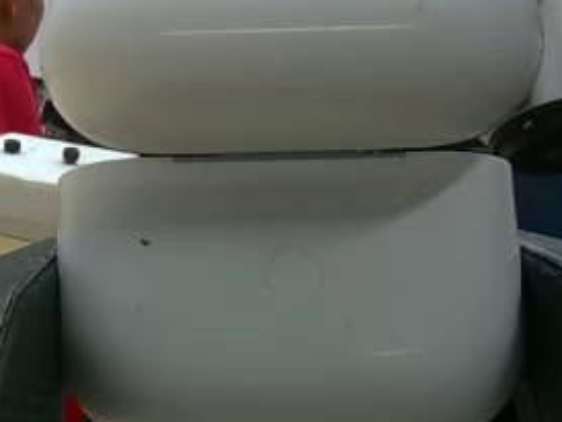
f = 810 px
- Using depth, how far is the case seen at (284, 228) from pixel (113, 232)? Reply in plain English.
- Straight-line distance, the case seen at (284, 228) to pixel (113, 232): 0.018 metres.
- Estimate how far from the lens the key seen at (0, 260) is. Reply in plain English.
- I can't spot any key.
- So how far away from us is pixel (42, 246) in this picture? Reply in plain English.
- The distance from the camera to pixel (42, 246) is 0.096 metres.
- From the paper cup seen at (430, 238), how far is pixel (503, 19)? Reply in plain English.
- I don't see a paper cup.
